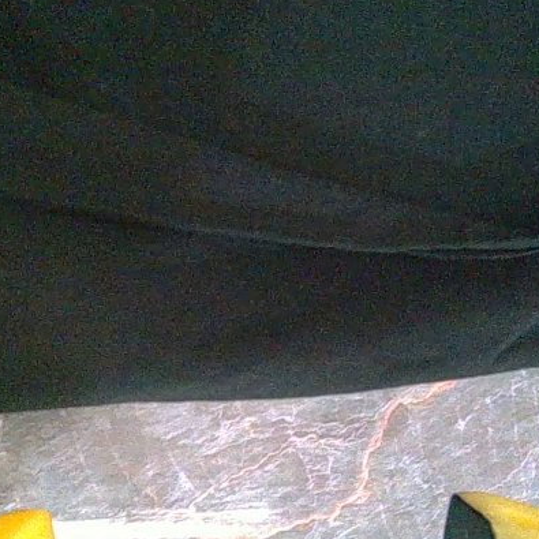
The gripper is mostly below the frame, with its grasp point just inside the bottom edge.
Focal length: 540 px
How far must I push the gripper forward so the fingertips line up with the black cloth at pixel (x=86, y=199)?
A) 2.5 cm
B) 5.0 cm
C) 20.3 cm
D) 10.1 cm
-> D
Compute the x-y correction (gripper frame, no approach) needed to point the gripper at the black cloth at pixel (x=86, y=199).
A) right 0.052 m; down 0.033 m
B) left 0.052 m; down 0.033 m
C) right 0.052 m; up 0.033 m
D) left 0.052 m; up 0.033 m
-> D
